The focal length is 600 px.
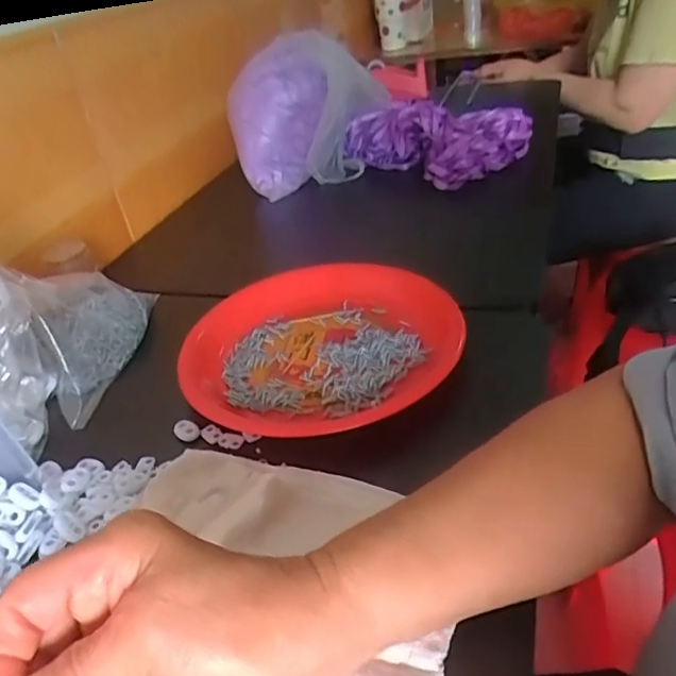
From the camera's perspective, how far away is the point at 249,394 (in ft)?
1.559

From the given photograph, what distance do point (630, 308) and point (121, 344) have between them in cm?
84.1

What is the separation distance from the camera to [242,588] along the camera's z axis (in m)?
0.221

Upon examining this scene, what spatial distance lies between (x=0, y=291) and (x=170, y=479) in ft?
0.592

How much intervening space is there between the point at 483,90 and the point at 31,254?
0.930 m

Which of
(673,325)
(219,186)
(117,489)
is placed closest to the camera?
(117,489)

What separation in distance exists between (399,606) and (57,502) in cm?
25.9

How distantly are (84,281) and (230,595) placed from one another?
1.360ft

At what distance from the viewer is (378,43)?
1578 mm

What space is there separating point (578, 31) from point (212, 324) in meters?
1.250

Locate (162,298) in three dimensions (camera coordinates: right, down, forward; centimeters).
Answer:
(-18.4, -4.2, 62.4)

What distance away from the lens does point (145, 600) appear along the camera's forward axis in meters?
0.206

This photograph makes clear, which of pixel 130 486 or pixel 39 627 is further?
pixel 130 486

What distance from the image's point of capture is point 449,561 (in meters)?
0.258

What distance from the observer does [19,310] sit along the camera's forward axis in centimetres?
43.9

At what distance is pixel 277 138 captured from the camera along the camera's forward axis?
0.785 metres

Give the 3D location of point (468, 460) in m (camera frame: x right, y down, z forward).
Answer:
(0.068, 0.064, 0.309)

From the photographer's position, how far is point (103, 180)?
0.691m

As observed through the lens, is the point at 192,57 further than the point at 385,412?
Yes

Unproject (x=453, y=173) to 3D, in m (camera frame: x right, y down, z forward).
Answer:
(0.147, -0.210, 0.762)

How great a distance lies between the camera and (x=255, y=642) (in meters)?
0.213

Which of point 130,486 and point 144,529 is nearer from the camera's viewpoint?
point 144,529

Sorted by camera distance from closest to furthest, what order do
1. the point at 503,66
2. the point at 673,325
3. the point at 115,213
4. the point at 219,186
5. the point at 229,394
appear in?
1. the point at 229,394
2. the point at 115,213
3. the point at 219,186
4. the point at 673,325
5. the point at 503,66
